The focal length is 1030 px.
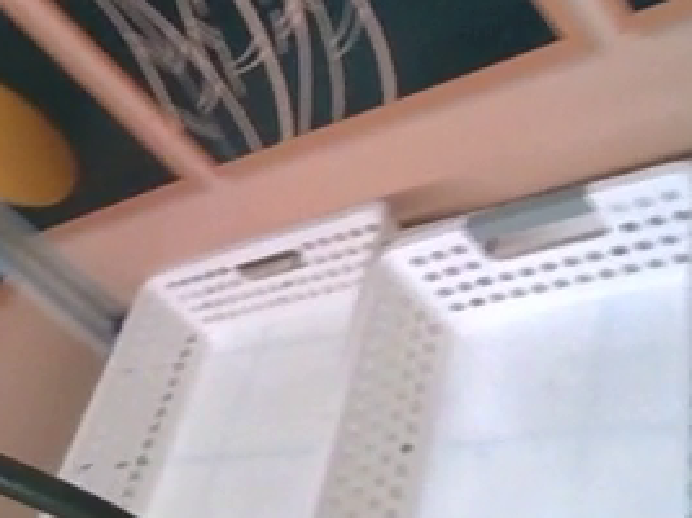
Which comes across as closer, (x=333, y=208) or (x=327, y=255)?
(x=327, y=255)

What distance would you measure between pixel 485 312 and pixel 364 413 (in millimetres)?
116

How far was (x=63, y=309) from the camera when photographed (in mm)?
1031

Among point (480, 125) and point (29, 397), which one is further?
point (29, 397)

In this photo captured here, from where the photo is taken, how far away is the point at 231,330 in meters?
0.859

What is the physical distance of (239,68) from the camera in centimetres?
73.3

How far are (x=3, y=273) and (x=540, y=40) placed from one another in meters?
0.588

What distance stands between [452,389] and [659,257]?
0.153m

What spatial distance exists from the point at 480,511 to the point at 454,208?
264 mm

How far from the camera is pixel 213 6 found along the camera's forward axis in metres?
0.690

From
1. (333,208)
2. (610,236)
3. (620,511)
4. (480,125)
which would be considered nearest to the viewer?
(620,511)

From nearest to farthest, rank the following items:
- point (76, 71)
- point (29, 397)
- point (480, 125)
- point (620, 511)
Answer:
point (620, 511) < point (480, 125) < point (76, 71) < point (29, 397)

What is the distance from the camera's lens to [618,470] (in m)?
0.564

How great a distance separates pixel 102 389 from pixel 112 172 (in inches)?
7.80

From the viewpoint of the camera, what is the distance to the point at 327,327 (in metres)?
0.791

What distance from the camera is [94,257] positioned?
0.993 m

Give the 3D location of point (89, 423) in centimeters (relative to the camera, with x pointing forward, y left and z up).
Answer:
(77.0, 19.7, -12.6)

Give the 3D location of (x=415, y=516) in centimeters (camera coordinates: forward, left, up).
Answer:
(62.4, -4.0, -15.3)

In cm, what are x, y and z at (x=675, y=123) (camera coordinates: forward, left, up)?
(67.3, -20.4, 8.6)

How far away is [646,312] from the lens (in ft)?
2.025

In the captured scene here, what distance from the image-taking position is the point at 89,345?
1.054 metres

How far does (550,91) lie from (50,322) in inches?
22.74

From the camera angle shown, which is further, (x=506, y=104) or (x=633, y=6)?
(x=506, y=104)
